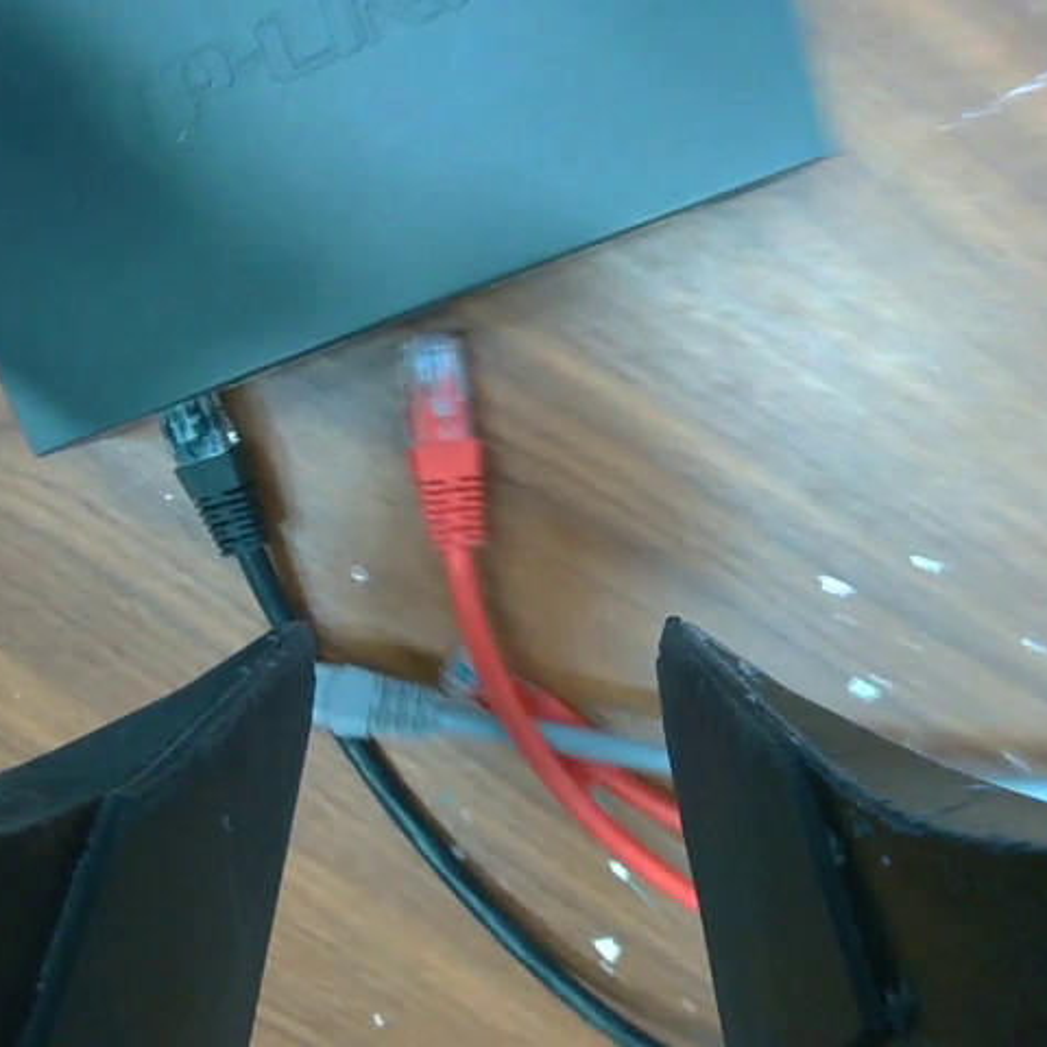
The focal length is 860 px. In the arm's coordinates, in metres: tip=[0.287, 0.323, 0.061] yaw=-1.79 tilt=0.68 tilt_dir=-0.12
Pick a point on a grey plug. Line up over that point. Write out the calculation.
Grey plug: pixel (365, 703)
Where the gripper would land: (501, 577)
Offset right in the image ≈ -0.028 m
Offset up in the image ≈ -0.024 m
Image right, in the arm's axes = (cos(yaw), sin(yaw)) = (cos(-1.79), sin(-1.79)) = (-0.217, -0.976)
Image up, in the arm's axes = (-sin(yaw), cos(yaw)) = (0.976, -0.217)
Move = offset right × image right + offset up × image up = -0.028 × (-0.217, -0.976) + (-0.024) × (0.976, -0.217) = (-0.017, 0.033) m
New position = tip + move = (0.287, 0.323) + (-0.017, 0.033) = (0.270, 0.356) m
Distance to move = √((-0.017)² + 0.033²) = 0.037 m
Lined up before the move (within 0.02 m)? 0.037 ≥ 0.02, so no
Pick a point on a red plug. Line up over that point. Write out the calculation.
Red plug: pixel (441, 426)
Where the gripper would land: (501, 577)
Offset right in the image ≈ -0.011 m
Offset up in the image ≈ 0.035 m
Image right, in the arm's axes = (cos(yaw), sin(yaw)) = (cos(-1.79), sin(-1.79)) = (-0.217, -0.976)
Image up, in the arm's axes = (-sin(yaw), cos(yaw)) = (0.976, -0.217)
Move = offset right × image right + offset up × image up = -0.011 × (-0.217, -0.976) + 0.035 × (0.976, -0.217) = (0.037, 0.003) m
New position = tip + move = (0.287, 0.323) + (0.037, 0.003) = (0.324, 0.326) m
Distance to move = √(0.037² + 0.003²) = 0.037 m
Lined up before the move (within 0.02 m)? 0.037 ≥ 0.02, so no
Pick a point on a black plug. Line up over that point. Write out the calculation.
Black plug: pixel (212, 470)
Where the gripper would land: (501, 577)
Offset right in the image ≈ -0.058 m
Offset up in the image ≈ 0.026 m
Image right, in the arm's axes = (cos(yaw), sin(yaw)) = (cos(-1.79), sin(-1.79)) = (-0.217, -0.976)
Image up, in the arm's axes = (-sin(yaw), cos(yaw)) = (0.976, -0.217)
Move = offset right × image right + offset up × image up = -0.058 × (-0.217, -0.976) + 0.026 × (0.976, -0.217) = (0.038, 0.051) m
New position = tip + move = (0.287, 0.323) + (0.038, 0.051) = (0.325, 0.374) m
Distance to move = √(0.038² + 0.051²) = 0.064 m
Lined up before the move (within 0.02 m)? 0.064 ≥ 0.02, so no
